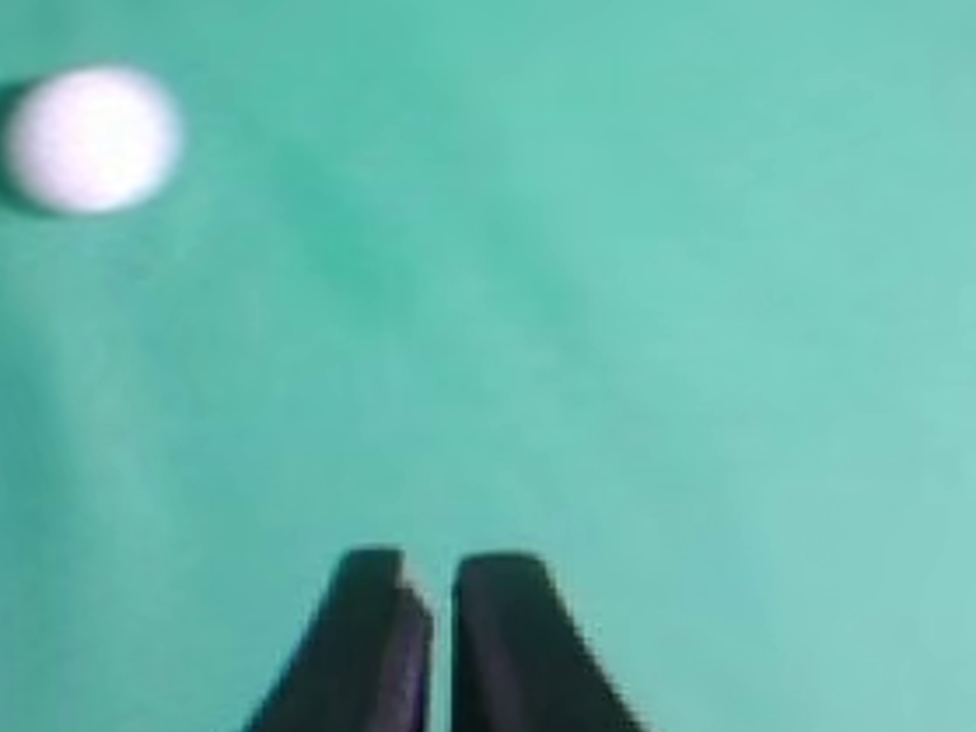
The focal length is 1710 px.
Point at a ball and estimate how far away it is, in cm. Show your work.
Pixel: (96, 134)
Edge pixels: (5, 140), (183, 140)
Size in the image = 183 − 5 = 178 px
True size ≈ 5.0 cm
Depth = focal length × true size ÷ size in the image = 1710 × 5.0 ÷ 178 = 48.0 cm
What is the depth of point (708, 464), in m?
0.46
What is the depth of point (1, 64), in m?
0.52
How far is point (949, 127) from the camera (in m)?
0.48
